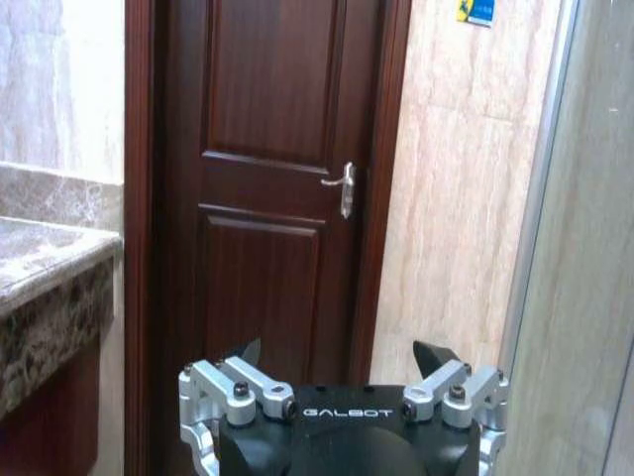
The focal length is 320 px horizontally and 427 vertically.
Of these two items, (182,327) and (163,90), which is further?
(182,327)

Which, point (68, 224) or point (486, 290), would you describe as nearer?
point (68, 224)

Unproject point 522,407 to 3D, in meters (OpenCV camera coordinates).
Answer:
(0.713, 0.439, 1.135)

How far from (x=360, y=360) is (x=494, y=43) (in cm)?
93.2

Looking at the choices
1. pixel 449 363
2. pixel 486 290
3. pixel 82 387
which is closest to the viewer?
pixel 449 363

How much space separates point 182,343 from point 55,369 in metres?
0.45

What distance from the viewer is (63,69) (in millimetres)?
979

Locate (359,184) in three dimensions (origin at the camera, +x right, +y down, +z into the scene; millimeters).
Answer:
(138, -156, 1179)

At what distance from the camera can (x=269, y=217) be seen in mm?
1167

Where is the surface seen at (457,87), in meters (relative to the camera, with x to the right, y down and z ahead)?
(0.457, -0.389, 1.082)

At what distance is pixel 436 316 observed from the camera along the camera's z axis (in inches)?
46.56

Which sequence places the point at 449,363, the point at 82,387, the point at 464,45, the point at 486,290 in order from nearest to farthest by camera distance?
the point at 449,363, the point at 82,387, the point at 464,45, the point at 486,290

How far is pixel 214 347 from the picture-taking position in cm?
122.1

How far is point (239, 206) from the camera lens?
115.2cm

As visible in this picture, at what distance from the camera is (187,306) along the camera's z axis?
118.7cm

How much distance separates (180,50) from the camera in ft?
3.49

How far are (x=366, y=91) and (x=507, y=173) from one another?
548mm

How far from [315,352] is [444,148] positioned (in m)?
0.74

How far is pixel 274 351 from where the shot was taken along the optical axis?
124.6cm

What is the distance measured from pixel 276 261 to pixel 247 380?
1.05 meters

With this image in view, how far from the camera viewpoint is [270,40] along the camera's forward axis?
43.01 inches

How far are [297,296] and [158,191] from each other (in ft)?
1.81

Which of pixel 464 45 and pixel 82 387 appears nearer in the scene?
pixel 82 387
